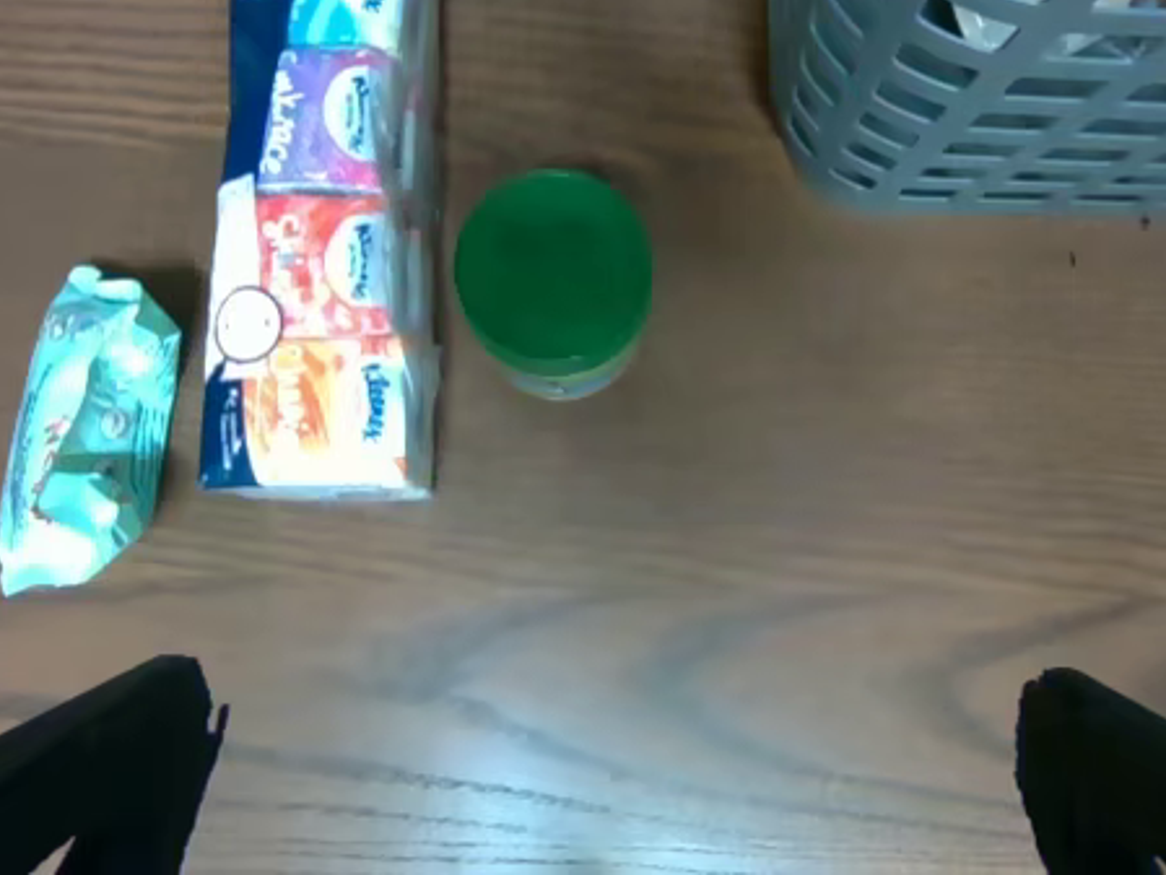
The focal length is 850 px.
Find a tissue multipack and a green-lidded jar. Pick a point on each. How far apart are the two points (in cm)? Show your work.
Tissue multipack: pixel (325, 227), depth ≈ 30.1 cm
Green-lidded jar: pixel (554, 271), depth ≈ 27.6 cm
Difference in the image plane ≈ 8.6 cm
Depth difference = 30.1 - 27.6 = 2.5 cm
Total distance = sqrt(difference in the image plane^2 + depth difference^2) = sqrt(8.6^2 + 2.5^2) = 9.0 cm
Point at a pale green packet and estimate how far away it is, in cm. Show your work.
Position in the image: (86, 429)
Edges: (63, 584), (119, 275)
Span in the image = sqrt((119 - 63)^2 + (584 - 275)^2) = 314 px
Actual span ≈ 11.9 cm
Distance = focal length * actual span / span in the image = 850 * 11.9 / 314 = 32.2 cm
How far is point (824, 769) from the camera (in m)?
0.336
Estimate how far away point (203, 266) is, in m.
0.357
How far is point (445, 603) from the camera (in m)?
0.341
